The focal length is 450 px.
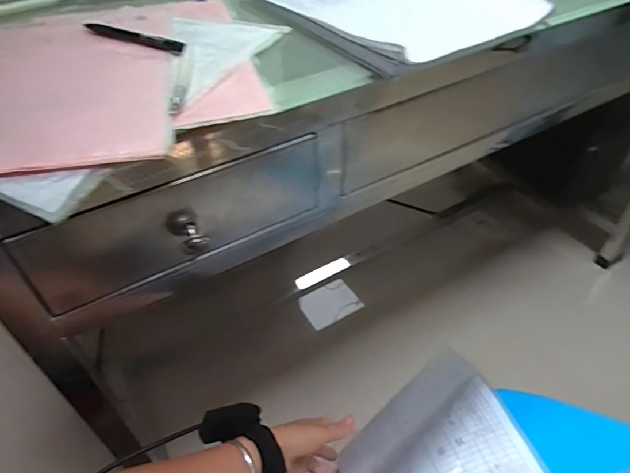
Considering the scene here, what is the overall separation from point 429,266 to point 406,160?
767 millimetres

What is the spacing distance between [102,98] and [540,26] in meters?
0.425

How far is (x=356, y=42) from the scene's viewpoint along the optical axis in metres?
0.399

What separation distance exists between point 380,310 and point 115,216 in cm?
95.6

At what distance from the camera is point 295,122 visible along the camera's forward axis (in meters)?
0.374

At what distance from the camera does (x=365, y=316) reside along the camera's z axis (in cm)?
120.5

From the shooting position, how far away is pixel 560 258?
126.2cm

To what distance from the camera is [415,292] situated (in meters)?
1.216

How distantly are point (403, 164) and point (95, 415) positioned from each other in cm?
40.3

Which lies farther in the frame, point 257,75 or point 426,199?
point 426,199

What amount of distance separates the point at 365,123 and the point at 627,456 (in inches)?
15.76

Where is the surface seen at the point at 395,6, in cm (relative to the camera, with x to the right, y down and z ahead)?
(10.3, -29.4, 57.5)

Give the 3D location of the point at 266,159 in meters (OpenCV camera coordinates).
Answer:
(-0.042, -0.066, 0.386)

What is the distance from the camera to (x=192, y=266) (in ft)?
1.339

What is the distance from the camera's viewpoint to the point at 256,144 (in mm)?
368

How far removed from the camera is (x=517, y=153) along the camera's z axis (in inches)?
45.77

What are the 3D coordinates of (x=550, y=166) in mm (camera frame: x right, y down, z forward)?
(615, -182, 1174)

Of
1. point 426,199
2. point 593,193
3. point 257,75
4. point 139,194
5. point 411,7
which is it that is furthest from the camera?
point 426,199

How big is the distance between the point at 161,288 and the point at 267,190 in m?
0.129

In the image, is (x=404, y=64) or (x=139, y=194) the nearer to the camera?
(x=139, y=194)

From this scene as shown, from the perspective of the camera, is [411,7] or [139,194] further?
[411,7]

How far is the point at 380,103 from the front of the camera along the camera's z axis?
1.381 ft

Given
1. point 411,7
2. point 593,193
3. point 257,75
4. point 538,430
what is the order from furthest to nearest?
point 593,193, point 411,7, point 538,430, point 257,75
